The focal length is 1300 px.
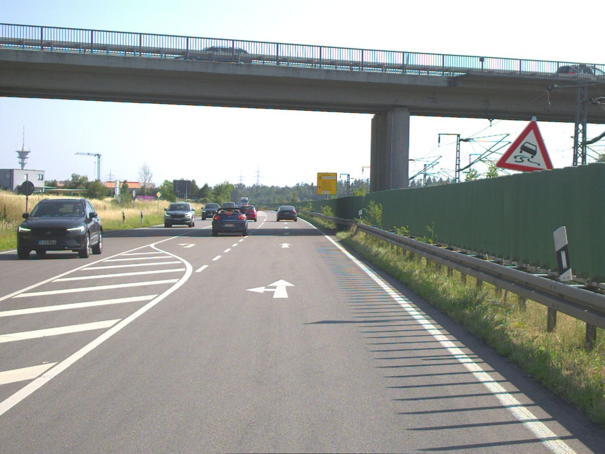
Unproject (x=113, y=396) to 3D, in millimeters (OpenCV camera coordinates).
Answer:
(-1467, 1305, 10050)

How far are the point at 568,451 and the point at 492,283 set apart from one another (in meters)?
13.0

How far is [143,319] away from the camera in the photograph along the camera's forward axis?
1667 cm

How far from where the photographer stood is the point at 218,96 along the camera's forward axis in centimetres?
6994

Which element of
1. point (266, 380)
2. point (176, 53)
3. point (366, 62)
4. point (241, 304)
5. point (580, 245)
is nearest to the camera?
point (266, 380)

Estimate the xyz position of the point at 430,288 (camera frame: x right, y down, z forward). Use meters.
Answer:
(2.20, 1.04, 22.24)

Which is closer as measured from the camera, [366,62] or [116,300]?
[116,300]

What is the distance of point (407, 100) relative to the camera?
6797cm

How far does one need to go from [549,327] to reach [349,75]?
49.6m

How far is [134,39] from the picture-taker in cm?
6015

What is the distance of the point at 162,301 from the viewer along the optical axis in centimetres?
1956

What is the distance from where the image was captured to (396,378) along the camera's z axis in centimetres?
1132

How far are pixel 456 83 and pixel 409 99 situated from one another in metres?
2.68

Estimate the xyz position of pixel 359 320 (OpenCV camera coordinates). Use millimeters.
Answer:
(739, 1204, 16746)

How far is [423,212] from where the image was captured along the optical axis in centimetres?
3295

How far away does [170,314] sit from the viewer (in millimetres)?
17296

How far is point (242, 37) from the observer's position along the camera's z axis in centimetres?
6242

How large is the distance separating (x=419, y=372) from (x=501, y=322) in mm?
3994

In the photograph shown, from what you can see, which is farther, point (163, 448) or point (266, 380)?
point (266, 380)

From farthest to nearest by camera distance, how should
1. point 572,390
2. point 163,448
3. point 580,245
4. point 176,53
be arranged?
point 176,53
point 580,245
point 572,390
point 163,448

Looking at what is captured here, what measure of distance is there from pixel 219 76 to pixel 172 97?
11.6 metres

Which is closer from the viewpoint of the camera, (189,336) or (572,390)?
(572,390)

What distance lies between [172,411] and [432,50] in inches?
2296
